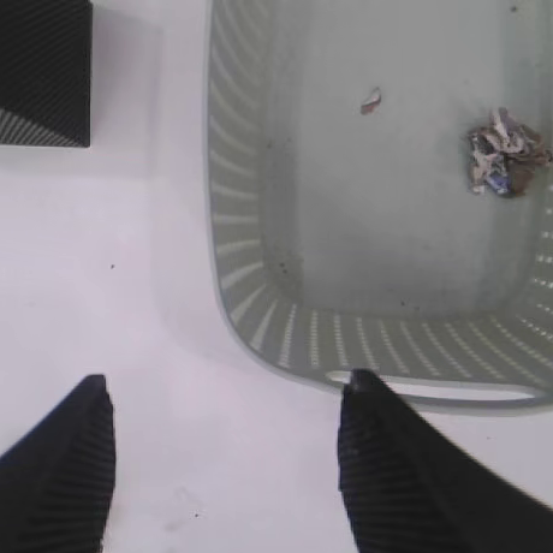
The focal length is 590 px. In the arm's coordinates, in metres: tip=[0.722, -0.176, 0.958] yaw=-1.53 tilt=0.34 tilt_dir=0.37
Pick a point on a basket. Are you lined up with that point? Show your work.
Basket: at (239, 301)
Spot straight below the gripper: (247, 309)
Offset right in the image: about -0.003 m
Offset up in the image: about 0.002 m
Image right, in the arm's axes = (cos(yaw), sin(yaw)) = (cos(-1.53), sin(-1.53)) = (0.041, -0.999)
Image up, in the arm's axes = (-sin(yaw), cos(yaw)) = (0.999, 0.041)
Move = offset right * image right + offset up * image up = -0.003 * (0.041, -0.999) + 0.002 * (0.999, 0.041) = (0.002, 0.003) m
Target = tip + move = (0.722, -0.176) + (0.002, 0.003) = (0.724, -0.173) m
Length of the move = sqrt(0.002^2 + 0.003^2) = 0.004 m
Lined up (within 0.02 m)? 0.004 < 0.02, so yes
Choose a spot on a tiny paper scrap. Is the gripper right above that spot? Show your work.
Tiny paper scrap: at (372, 101)
Spot straight below the gripper: (247, 309)
Offset right in the image: about 0.055 m
Offset up in the image: about 0.085 m
Image right, in the arm's axes = (cos(yaw), sin(yaw)) = (cos(-1.53), sin(-1.53)) = (0.041, -0.999)
Image up, in the arm's axes = (-sin(yaw), cos(yaw)) = (0.999, 0.041)
Move = offset right * image right + offset up * image up = 0.055 * (0.041, -0.999) + 0.085 * (0.999, 0.041) = (0.087, -0.051) m
Target = tip + move = (0.722, -0.176) + (0.087, -0.051) = (0.809, -0.227) m
Length of the move = sqrt(0.087^2 + (-0.051)^2) = 0.101 m
Lined up (within 0.02 m)? 0.101 >= 0.02, so no
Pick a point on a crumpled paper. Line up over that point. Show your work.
Crumpled paper: at (501, 155)
Spot straight below the gripper: (247, 309)
Offset right in the image: about 0.105 m
Offset up in the image: about 0.057 m
Image right, in the arm's axes = (cos(yaw), sin(yaw)) = (cos(-1.53), sin(-1.53)) = (0.041, -0.999)
Image up, in the arm's axes = (-sin(yaw), cos(yaw)) = (0.999, 0.041)
Move = offset right * image right + offset up * image up = 0.105 * (0.041, -0.999) + 0.057 * (0.999, 0.041) = (0.061, -0.103) m
Target = tip + move = (0.722, -0.176) + (0.061, -0.103) = (0.783, -0.279) m
Length of the move = sqrt(0.061^2 + (-0.103)^2) = 0.120 m
Lined up before the move (within 0.02 m)? 0.120 >= 0.02, so no
